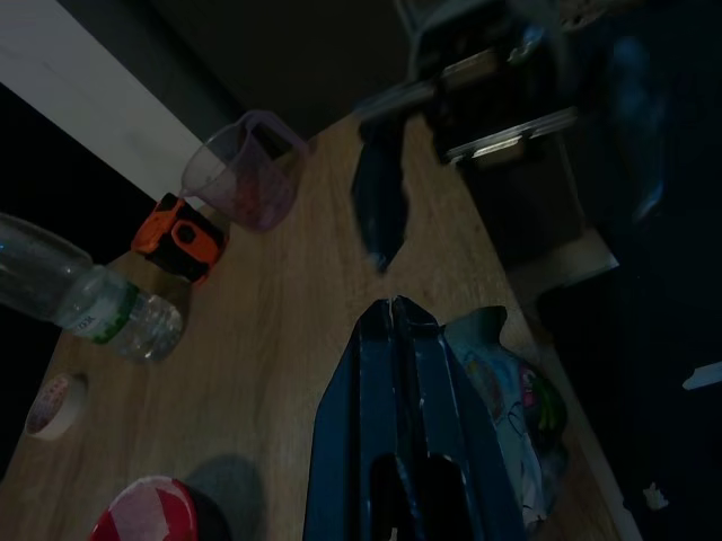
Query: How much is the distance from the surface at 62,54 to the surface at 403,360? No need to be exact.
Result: My estimate is 67 centimetres.
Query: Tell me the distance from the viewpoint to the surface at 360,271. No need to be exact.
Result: I'd estimate 43 centimetres.
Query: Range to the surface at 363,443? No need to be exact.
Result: Maybe 7 centimetres.
